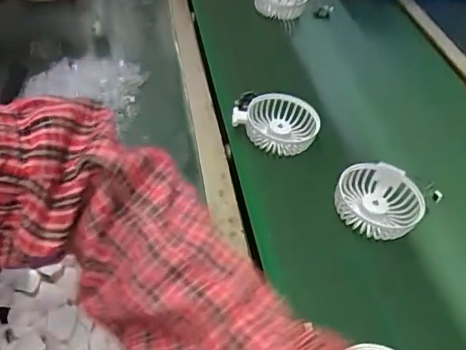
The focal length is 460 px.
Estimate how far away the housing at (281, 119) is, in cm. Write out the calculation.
Edges: (231, 123), (321, 123)
Physical size ~ 11.7 cm
Apparent size = 321 - 231 = 90 px
Distance = focal length * physical size / apparent size = 460 * 11.7 / 90 = 59.8 cm
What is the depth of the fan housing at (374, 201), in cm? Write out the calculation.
Edges: (334, 201), (425, 201)
Physical size ~ 10.3 cm
Apparent size = 425 - 334 = 91 px
Distance = focal length * physical size / apparent size = 460 * 10.3 / 91 = 52.1 cm
